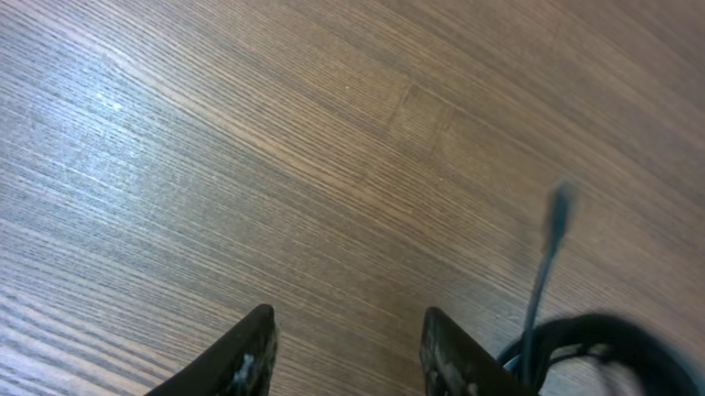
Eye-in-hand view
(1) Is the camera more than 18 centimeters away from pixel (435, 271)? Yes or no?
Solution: Yes
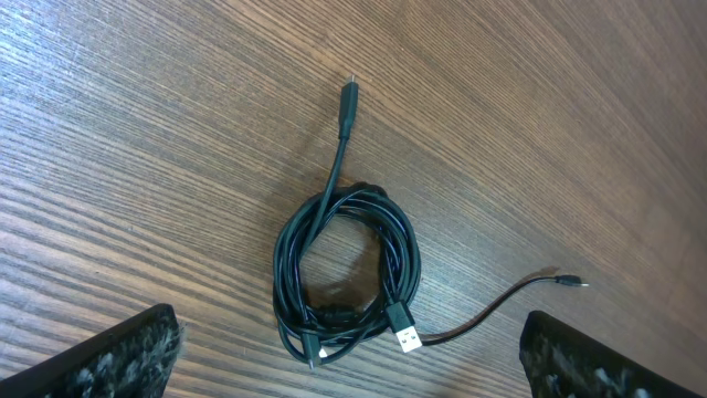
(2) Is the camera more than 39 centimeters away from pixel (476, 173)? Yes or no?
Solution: No
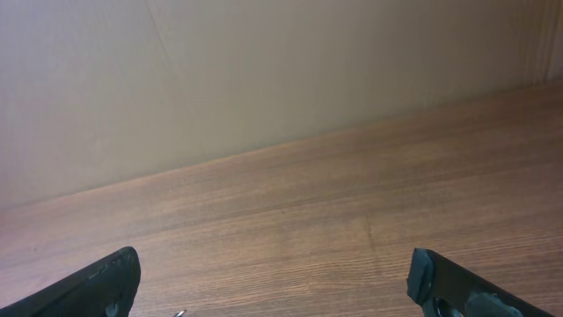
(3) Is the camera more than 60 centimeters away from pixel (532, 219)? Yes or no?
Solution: No
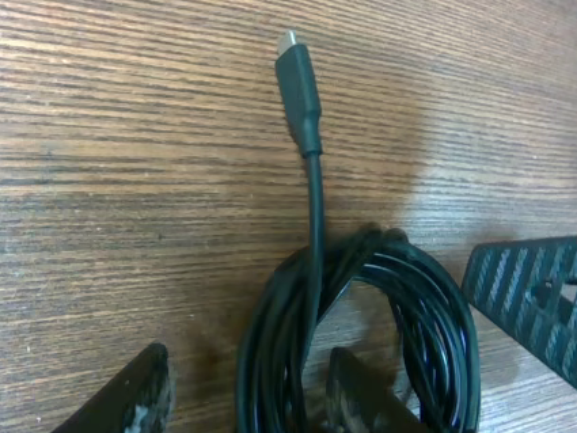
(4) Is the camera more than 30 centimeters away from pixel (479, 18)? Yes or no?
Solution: No
